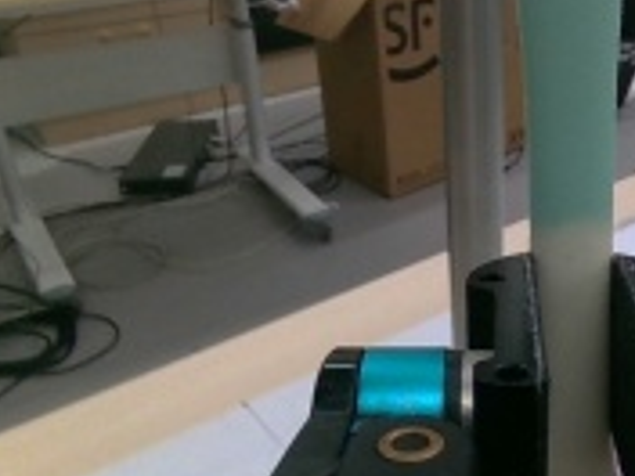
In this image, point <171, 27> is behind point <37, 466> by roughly 64 inches.
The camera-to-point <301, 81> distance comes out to 116 inches.
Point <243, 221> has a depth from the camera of 81 inches.
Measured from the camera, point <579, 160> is 4 inches away.
